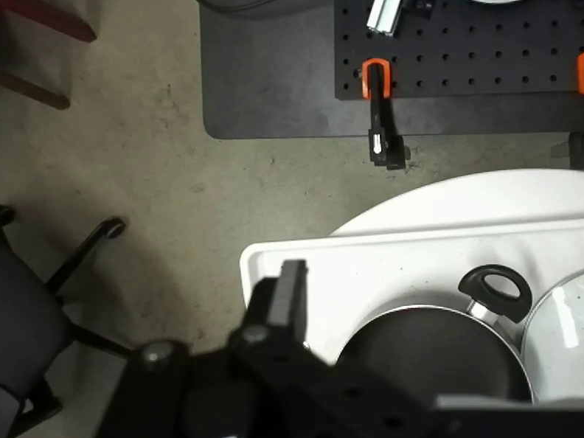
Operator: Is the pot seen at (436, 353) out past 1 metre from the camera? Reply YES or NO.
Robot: NO
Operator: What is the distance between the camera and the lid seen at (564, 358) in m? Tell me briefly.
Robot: Approximately 0.7 metres.
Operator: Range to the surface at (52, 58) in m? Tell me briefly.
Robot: Approximately 2.0 metres.
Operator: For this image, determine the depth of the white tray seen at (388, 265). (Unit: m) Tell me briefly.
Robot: That's 0.8 metres.
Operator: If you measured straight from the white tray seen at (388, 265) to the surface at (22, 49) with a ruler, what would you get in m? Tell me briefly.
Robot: About 1.8 metres.
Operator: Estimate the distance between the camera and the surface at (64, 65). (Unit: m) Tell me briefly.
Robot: I'd say 2.0 metres.
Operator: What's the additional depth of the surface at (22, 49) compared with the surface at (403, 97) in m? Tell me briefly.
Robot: By about 1.5 metres.
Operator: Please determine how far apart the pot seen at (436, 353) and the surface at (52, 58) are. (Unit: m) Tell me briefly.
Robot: About 1.8 metres.
